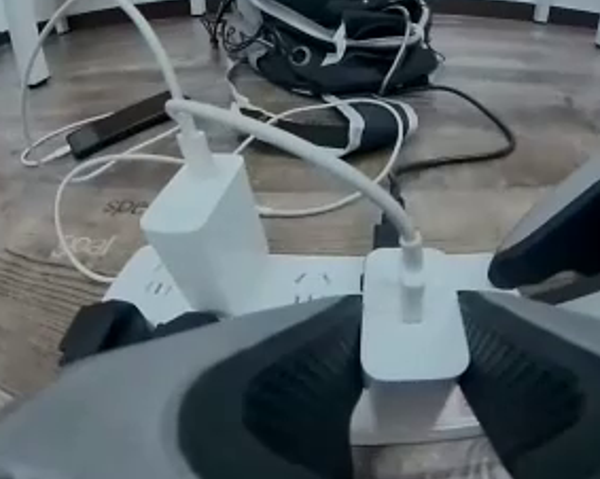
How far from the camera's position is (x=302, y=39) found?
0.395m

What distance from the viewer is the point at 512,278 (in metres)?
0.139

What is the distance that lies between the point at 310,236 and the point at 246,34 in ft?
1.477

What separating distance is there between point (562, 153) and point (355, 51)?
0.292 meters

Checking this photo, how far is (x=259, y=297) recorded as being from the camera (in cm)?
17.3

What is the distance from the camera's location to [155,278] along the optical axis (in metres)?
0.194

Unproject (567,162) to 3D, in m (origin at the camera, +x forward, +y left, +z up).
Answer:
(0.248, -0.272, 0.066)

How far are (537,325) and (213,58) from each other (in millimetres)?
774

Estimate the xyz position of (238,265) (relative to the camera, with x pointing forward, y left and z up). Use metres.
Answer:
(0.155, 0.028, -0.012)

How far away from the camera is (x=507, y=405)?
7.0 centimetres

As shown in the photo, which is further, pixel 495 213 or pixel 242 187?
pixel 495 213

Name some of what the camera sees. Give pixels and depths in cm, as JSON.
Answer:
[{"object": "small white charger", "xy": [414, 340], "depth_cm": 9.4}]

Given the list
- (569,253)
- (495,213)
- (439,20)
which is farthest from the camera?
(439,20)

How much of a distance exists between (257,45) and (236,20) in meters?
0.128

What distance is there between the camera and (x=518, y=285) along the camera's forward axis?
0.465ft

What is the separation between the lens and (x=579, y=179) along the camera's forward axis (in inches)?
4.44

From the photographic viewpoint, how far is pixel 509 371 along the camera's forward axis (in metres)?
0.067

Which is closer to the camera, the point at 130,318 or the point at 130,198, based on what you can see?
the point at 130,318
